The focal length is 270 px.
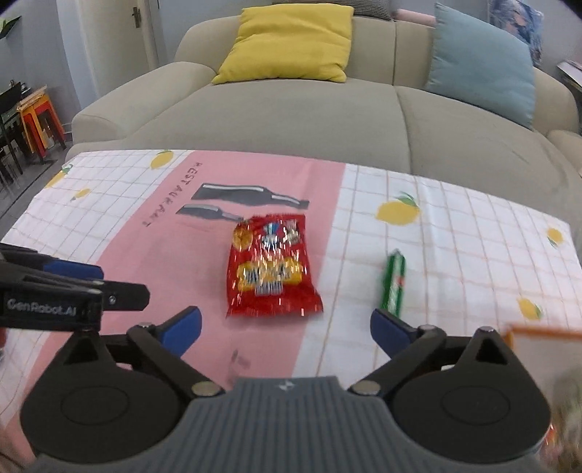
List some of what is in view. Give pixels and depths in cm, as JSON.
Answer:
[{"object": "lemon-print cloth", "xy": [455, 233], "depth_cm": 32.1}, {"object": "blue cushion", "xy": [480, 62], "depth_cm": 59.7}, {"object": "beige sofa", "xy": [291, 109], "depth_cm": 57.9}, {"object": "yellow cushion", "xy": [287, 44], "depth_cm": 71.6}]

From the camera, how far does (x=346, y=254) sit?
0.306 m

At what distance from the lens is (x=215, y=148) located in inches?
19.68

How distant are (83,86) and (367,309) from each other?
8.115ft

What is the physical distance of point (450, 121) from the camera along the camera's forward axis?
22.23 inches

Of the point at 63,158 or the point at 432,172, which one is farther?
the point at 63,158

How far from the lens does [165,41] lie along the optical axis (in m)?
1.103

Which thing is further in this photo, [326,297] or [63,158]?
[63,158]

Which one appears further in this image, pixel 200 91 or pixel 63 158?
pixel 63 158

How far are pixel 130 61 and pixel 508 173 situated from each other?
2965 millimetres

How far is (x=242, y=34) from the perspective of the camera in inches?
30.98

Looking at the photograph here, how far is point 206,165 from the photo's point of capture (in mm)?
447

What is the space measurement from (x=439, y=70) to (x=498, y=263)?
78.0 centimetres

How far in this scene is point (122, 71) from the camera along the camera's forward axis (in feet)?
6.017

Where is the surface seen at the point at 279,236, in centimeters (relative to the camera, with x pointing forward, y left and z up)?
(28.8, 0.8, 1.0)

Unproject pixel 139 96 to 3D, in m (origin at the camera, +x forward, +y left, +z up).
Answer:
(0.708, 0.490, 0.493)

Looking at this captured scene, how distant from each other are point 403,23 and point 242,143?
89.2cm

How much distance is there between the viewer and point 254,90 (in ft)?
2.272
